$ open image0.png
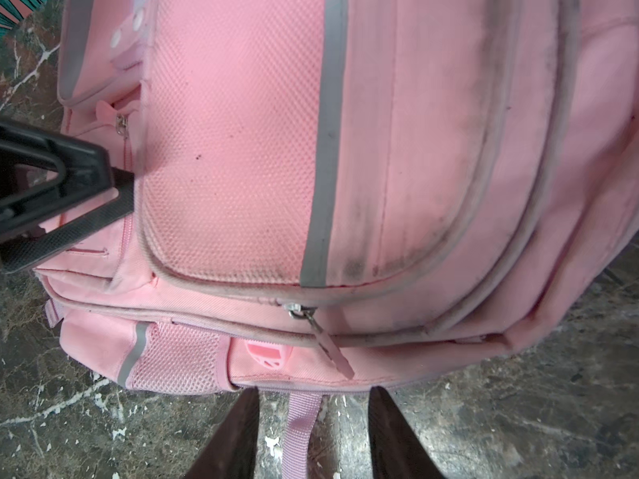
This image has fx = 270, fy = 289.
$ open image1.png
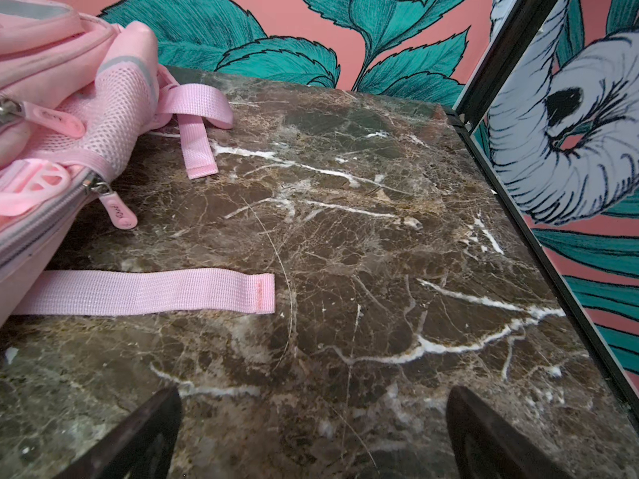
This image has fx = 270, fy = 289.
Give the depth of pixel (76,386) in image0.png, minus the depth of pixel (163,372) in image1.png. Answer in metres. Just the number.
0.122

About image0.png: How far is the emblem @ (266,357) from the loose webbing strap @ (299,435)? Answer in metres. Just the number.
0.069

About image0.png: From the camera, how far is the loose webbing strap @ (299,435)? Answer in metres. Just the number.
0.178

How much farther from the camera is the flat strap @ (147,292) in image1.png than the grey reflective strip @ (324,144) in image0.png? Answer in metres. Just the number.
0.058

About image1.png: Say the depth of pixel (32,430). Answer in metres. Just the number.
0.117

